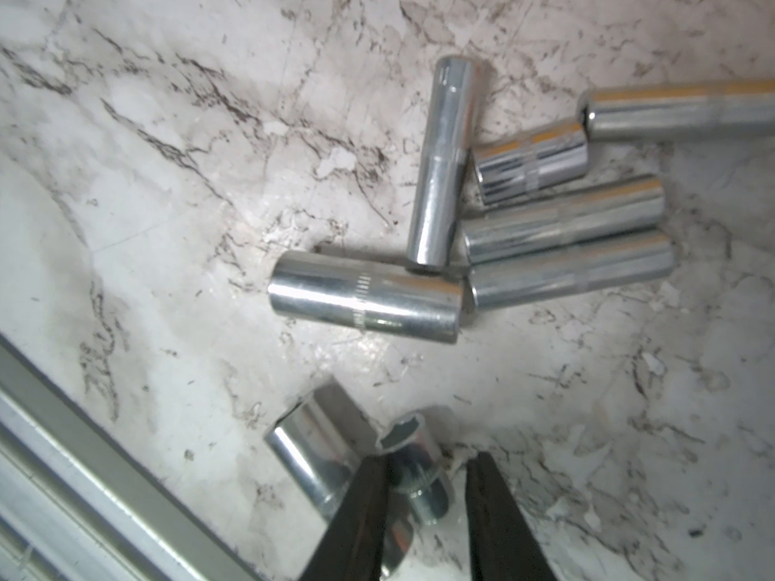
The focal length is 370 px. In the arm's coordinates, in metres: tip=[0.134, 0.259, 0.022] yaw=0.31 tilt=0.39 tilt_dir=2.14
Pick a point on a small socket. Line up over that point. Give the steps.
Small socket: pixel (420, 463)
Going straight down, the gripper lands at: (433, 477)
Error right in the image ≈ -0.003 m
Error up in the image ≈ 0.004 m
Image right, in the arm's axes = (cos(yaw), sin(yaw)) = (cos(0.31), sin(0.31)) = (0.952, 0.305)
Image up, in the arm's axes = (-sin(yaw), cos(yaw)) = (-0.305, 0.952)
Move = error right × image right + error up × image up = -0.003 × (0.952, 0.305) + 0.004 × (-0.305, 0.952) = (-0.004, 0.003) m
Target = tip + move = (0.134, 0.259) + (-0.004, 0.003) = (0.130, 0.262) m
Distance to move = √((-0.004)² + 0.003²) = 0.005 m
Lined up already (within 0.02 m)? 0.005 < 0.02, so yes
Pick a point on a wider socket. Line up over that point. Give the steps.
Wider socket: pixel (307, 451)
Going straight down, the gripper lands at: (433, 477)
Error right in the image ≈ -0.035 m
Error up in the image ≈ 0.004 m
Image right, in the arm's axes = (cos(yaw), sin(yaw)) = (cos(0.31), sin(0.31)) = (0.952, 0.305)
Image up, in the arm's axes = (-sin(yaw), cos(yaw)) = (-0.305, 0.952)
Move = error right × image right + error up × image up = -0.035 × (0.952, 0.305) + 0.004 × (-0.305, 0.952) = (-0.035, -0.007) m
Target = tip + move = (0.134, 0.259) + (-0.035, -0.007) = (0.099, 0.252) m
Distance to move = √((-0.035)² + (-0.007)²) = 0.036 m
Lined up already (within 0.02 m)? 0.036 ≥ 0.02, so no
